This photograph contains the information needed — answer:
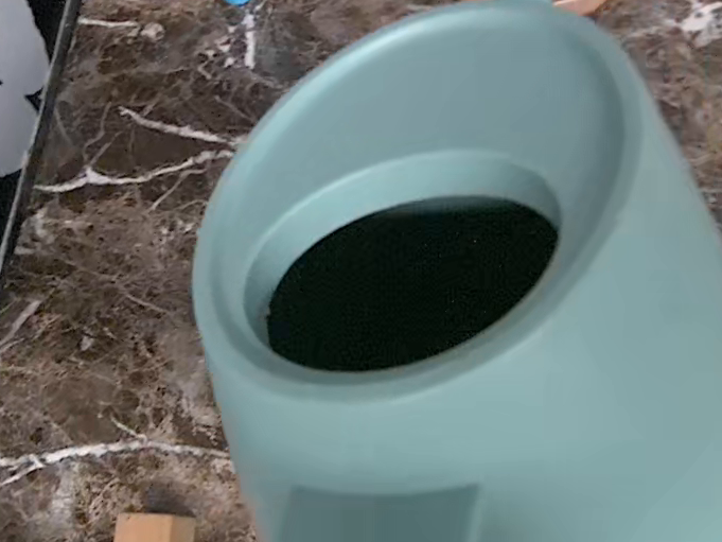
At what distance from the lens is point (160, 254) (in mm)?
422

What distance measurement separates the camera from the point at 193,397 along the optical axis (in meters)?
0.387

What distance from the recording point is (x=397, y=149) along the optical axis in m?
0.109

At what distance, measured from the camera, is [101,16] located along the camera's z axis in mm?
495

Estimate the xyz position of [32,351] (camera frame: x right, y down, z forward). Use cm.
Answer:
(-19.4, 4.5, 41.8)

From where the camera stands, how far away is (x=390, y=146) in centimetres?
11.0

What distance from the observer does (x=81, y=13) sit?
50.0 centimetres

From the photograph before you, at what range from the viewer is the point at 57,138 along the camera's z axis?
467mm

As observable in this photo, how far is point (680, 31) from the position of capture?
0.402 m

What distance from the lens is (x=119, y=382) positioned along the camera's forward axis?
0.399 m

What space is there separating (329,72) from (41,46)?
501 millimetres

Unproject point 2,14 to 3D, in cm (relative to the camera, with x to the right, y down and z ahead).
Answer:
(-24.8, -16.5, 50.2)

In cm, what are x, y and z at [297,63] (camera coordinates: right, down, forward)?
(-4.0, -11.9, 44.9)
